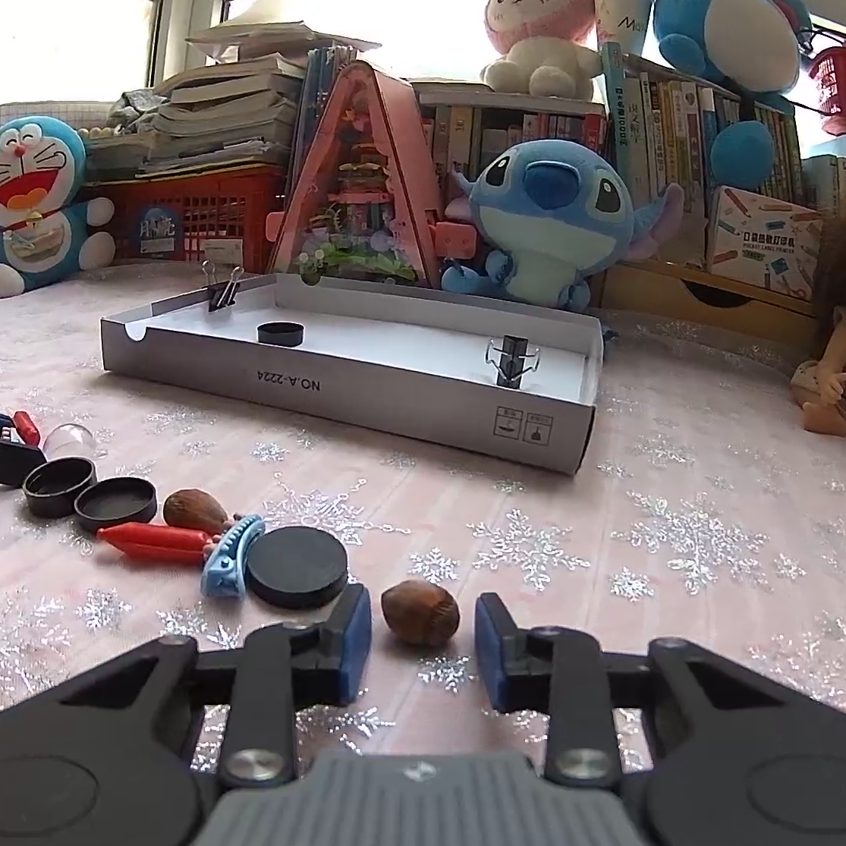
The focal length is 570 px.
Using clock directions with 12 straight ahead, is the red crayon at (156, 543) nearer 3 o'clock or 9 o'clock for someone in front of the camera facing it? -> 3 o'clock
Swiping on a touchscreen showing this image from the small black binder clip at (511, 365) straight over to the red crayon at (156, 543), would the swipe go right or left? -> left
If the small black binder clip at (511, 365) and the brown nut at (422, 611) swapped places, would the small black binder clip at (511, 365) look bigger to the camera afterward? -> yes
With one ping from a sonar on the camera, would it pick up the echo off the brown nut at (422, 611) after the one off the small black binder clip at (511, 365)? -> no
